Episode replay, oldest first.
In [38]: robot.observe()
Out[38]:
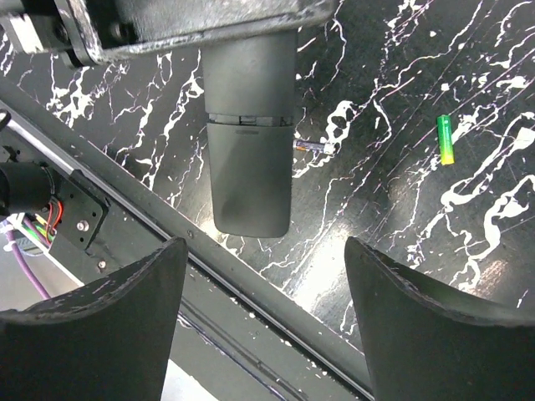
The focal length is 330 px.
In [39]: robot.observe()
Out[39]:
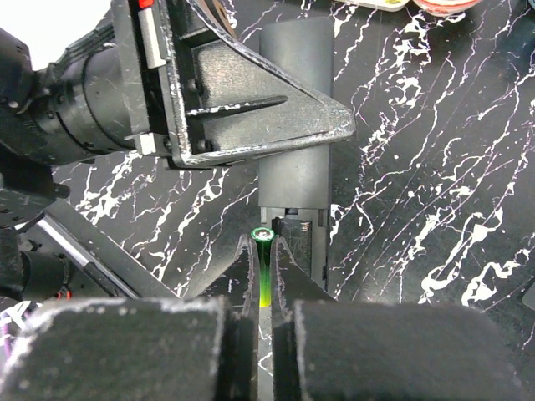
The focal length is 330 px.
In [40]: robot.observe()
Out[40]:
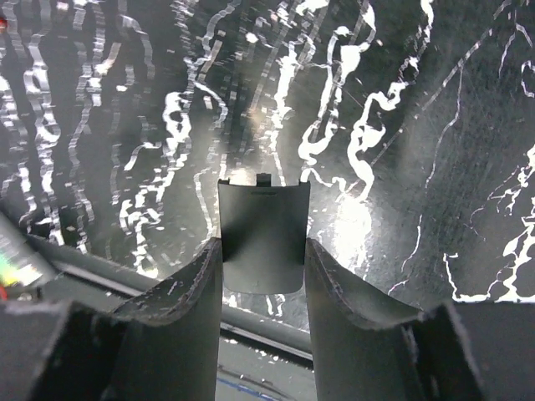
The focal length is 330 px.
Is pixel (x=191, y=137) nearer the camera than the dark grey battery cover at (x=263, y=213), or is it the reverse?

dark grey battery cover at (x=263, y=213)

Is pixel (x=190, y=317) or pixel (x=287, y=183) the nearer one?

pixel (x=190, y=317)

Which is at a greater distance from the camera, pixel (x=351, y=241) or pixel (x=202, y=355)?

pixel (x=351, y=241)

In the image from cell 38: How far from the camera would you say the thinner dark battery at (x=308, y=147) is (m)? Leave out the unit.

0.326

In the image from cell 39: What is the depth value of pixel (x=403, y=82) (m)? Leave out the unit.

0.412

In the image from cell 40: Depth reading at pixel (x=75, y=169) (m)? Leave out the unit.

0.352

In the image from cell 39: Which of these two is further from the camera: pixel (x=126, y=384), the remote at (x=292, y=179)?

remote at (x=292, y=179)

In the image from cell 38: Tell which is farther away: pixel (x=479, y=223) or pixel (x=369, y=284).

pixel (x=479, y=223)

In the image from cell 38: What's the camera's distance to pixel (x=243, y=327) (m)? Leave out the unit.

0.375

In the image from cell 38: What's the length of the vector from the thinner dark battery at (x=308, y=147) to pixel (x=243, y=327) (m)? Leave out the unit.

0.216

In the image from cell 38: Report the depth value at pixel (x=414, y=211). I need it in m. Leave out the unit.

0.311

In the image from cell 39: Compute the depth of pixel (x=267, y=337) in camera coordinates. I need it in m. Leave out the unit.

0.371

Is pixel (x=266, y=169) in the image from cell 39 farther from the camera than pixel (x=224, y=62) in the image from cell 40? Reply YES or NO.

NO

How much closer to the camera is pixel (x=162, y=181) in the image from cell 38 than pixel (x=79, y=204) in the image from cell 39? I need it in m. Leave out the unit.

0.100

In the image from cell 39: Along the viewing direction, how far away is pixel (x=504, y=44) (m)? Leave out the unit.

0.395

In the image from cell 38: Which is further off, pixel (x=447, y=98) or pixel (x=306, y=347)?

pixel (x=306, y=347)

